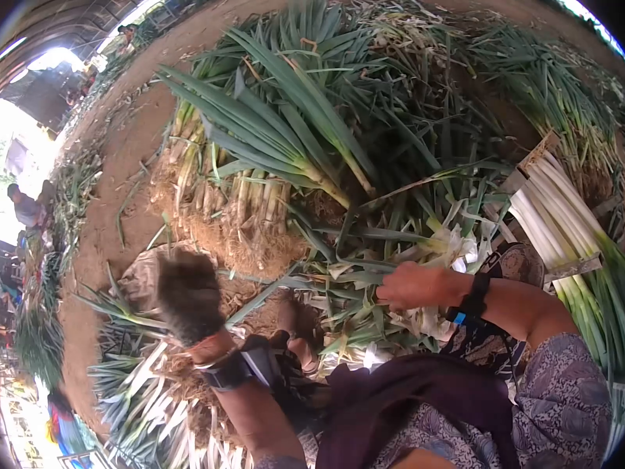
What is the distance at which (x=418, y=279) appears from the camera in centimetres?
33.3

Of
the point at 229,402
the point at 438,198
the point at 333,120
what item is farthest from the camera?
the point at 438,198

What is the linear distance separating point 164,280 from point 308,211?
484 mm

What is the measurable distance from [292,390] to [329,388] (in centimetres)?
8.4

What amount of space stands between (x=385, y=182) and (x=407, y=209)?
11.4 cm

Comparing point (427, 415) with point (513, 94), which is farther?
point (513, 94)

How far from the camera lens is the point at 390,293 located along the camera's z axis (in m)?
0.368

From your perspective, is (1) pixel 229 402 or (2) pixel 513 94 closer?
(1) pixel 229 402

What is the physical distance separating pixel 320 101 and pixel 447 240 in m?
0.470

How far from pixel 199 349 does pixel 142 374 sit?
852mm

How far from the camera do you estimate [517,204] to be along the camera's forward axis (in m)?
0.430

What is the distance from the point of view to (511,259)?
269 millimetres

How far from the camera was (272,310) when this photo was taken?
758 millimetres

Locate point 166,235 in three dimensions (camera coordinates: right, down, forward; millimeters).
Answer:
(-680, -3, 969)

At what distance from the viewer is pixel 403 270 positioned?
374mm

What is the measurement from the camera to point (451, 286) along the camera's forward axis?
29.0 cm

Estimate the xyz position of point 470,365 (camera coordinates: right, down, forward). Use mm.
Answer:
(265, 213, 289)

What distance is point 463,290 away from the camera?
27.7cm

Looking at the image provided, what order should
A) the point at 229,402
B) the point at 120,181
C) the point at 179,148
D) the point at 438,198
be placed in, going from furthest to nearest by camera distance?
the point at 120,181
the point at 179,148
the point at 438,198
the point at 229,402

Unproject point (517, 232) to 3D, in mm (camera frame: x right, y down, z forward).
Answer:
(677, -17, 577)

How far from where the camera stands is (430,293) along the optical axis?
1.019 feet

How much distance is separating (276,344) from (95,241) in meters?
1.775
